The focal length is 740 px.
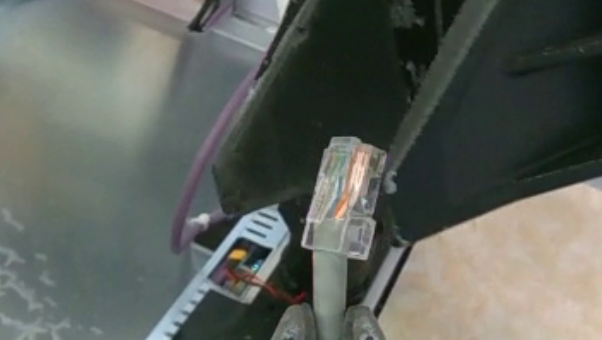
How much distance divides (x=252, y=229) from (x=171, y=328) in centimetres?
11.5

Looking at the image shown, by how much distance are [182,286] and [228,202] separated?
1.307 ft

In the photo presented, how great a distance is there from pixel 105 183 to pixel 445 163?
52.5 cm

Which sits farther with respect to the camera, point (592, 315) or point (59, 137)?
point (59, 137)

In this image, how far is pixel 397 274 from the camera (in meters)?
0.583

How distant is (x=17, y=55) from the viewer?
28.68 inches

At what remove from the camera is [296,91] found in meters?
0.165

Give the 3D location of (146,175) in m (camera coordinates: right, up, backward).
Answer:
(-0.127, -0.005, -0.627)

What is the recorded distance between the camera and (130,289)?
1.750 feet

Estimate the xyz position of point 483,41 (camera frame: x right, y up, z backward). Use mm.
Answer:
(31, 22, -125)

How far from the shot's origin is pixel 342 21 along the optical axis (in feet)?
0.562

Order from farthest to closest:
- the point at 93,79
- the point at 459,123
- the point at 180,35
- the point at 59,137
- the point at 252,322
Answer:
the point at 180,35
the point at 93,79
the point at 59,137
the point at 252,322
the point at 459,123

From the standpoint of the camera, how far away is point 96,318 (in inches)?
20.12

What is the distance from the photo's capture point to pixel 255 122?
0.160 meters

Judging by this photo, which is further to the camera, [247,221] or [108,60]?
[108,60]

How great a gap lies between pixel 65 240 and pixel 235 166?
438 mm

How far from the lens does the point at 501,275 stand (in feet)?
1.957

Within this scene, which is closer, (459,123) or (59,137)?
(459,123)

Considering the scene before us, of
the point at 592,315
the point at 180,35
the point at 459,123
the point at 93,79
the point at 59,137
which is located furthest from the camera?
the point at 180,35

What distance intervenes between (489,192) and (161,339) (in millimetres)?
412

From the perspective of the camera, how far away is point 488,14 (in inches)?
4.93

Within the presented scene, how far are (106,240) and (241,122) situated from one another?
1.419 feet

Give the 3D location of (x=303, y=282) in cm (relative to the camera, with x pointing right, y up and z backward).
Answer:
(0.3, -8.5, -55.1)
